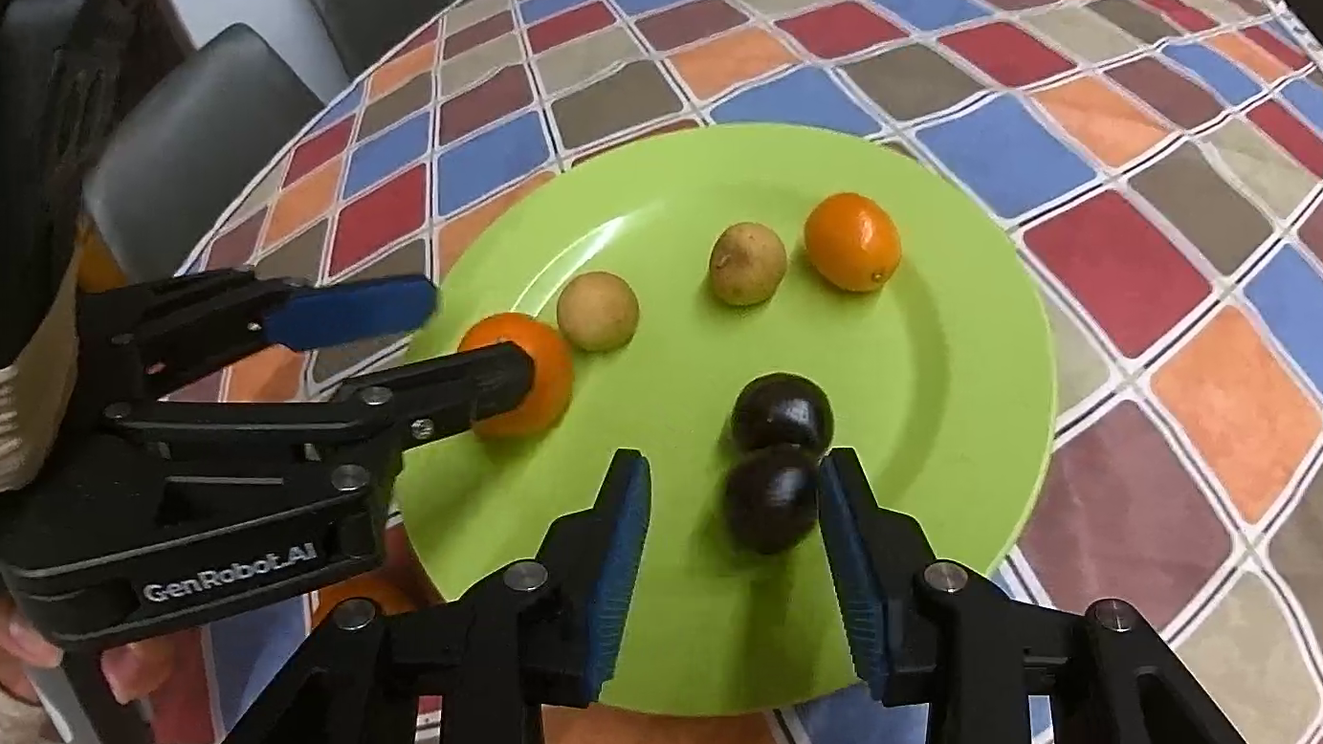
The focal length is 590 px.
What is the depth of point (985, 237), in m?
0.190
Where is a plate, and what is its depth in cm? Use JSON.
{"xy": [935, 370], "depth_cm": 17.3}
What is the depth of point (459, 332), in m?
0.202
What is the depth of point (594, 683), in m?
0.068
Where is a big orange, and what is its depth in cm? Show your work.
Pixel: (849, 236)
Edge pixels: (816, 206), (888, 278)
Span in pixels = sqrt((888 - 816)^2 + (278 - 206)^2) = 102 px
Actual span: about 3.3 cm
Distance from the camera = focal length * actual span / span in pixels = 590 * 3.3 / 102 = 19.1 cm
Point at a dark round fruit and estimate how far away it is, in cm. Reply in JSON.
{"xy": [770, 491], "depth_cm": 13.5}
